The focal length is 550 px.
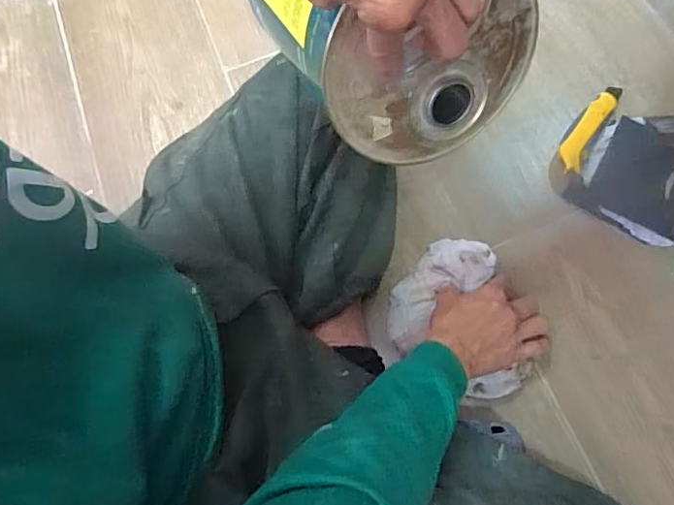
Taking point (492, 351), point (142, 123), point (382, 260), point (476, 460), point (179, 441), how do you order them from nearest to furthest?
point (179, 441)
point (476, 460)
point (492, 351)
point (382, 260)
point (142, 123)

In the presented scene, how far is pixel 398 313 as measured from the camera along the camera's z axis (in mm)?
632

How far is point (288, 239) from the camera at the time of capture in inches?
23.28

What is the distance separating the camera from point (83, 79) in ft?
2.67

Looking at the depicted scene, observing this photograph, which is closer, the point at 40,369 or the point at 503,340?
the point at 40,369

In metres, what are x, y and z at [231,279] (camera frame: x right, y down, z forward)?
(-0.095, 0.024, 0.517)

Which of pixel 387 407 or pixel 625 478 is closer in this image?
pixel 387 407

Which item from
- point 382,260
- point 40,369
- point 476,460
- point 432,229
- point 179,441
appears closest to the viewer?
point 40,369

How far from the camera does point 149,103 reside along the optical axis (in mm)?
786

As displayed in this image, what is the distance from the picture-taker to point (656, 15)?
29.65 inches

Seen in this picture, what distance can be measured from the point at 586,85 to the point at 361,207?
1.254 feet

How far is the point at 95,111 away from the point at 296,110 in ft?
1.19

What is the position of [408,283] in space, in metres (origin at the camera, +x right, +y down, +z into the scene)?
(0.085, 0.035, 0.642)

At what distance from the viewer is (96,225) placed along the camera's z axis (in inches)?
14.87

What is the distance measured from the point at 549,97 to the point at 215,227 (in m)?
0.48

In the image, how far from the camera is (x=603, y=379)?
0.60 meters

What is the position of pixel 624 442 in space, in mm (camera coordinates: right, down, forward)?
(305, 200, 574)

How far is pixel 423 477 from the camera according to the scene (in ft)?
1.29

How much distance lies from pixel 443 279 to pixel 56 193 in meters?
0.42

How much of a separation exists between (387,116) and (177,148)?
31.1 cm

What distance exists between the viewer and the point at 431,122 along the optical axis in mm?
406

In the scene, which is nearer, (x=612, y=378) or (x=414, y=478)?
(x=414, y=478)
